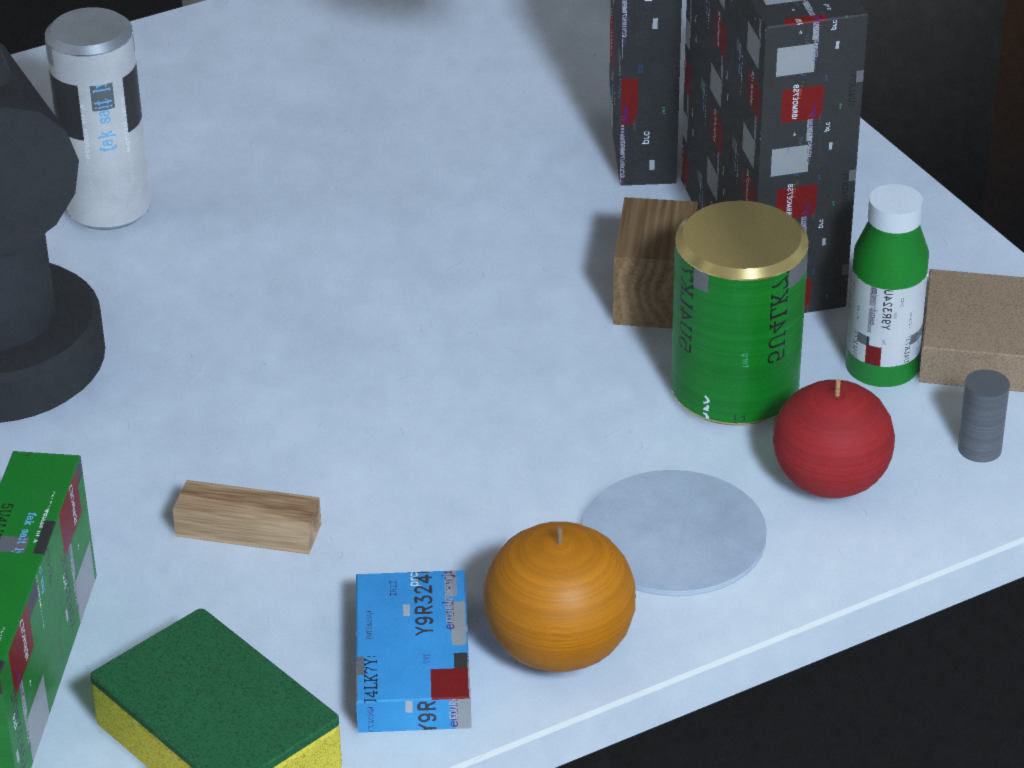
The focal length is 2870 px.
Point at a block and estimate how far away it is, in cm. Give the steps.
Location: (647, 261)
Edge pixels: (639, 325), (661, 199)
Size in pixels = sqrt((661 - 639)^2 + (325 - 199)^2) = 128 px
Physical size: about 7.9 cm
Distance = focal length * physical size / size in pixels = 2870 * 7.9 / 128 = 177.1 cm
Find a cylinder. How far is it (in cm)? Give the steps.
Location: (983, 415)
Edge pixels: (978, 461), (988, 370)
Size in pixels = sqrt((988 - 978)^2 + (461 - 370)^2) = 92 px
Physical size: about 5.3 cm
Distance = focal length * physical size / size in pixels = 2870 * 5.3 / 92 = 165.3 cm
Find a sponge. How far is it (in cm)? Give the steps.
Location: (211, 703)
Edge pixels: (92, 688), (304, 688)
Size in pixels = 304 - 92 = 212 px
Physical size: about 10.7 cm
Distance = focal length * physical size / size in pixels = 2870 * 10.7 / 212 = 144.9 cm
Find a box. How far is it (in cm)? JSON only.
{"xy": [779, 119], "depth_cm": 162.6}
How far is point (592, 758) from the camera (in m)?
2.747
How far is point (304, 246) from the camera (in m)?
1.778
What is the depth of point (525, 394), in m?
1.658
